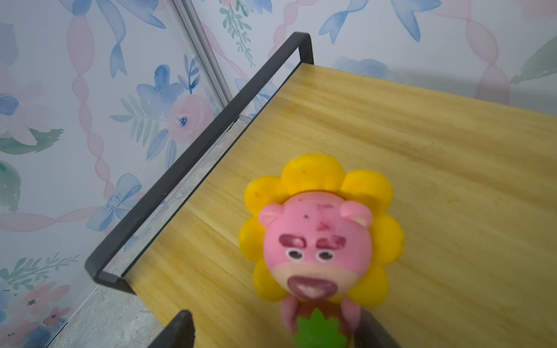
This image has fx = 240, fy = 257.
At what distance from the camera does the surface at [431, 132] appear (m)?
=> About 0.146 m
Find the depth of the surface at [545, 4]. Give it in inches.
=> About 10.4 in
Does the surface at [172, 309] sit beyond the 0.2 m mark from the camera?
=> No
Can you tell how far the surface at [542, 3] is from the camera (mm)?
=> About 265 mm
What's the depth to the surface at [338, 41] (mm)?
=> About 419 mm
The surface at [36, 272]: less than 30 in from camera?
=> Yes
